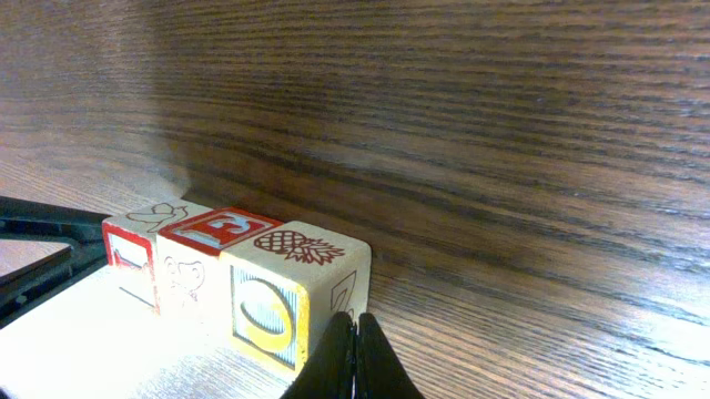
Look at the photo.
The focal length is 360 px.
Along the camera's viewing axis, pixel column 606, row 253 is 77 millimeters out.
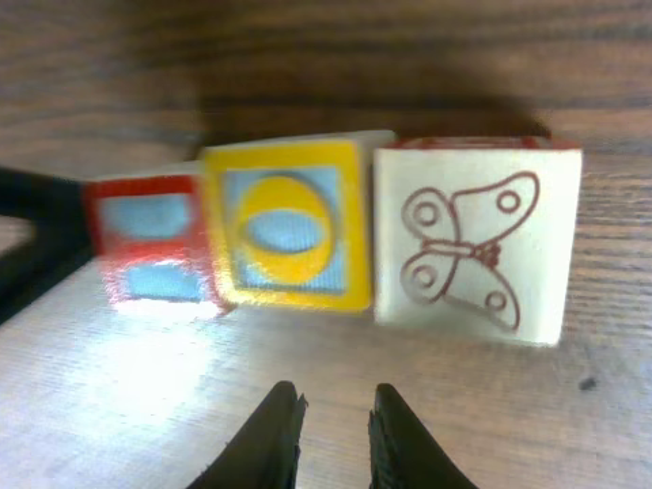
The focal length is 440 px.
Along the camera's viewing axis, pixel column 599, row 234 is 88 millimeters out.
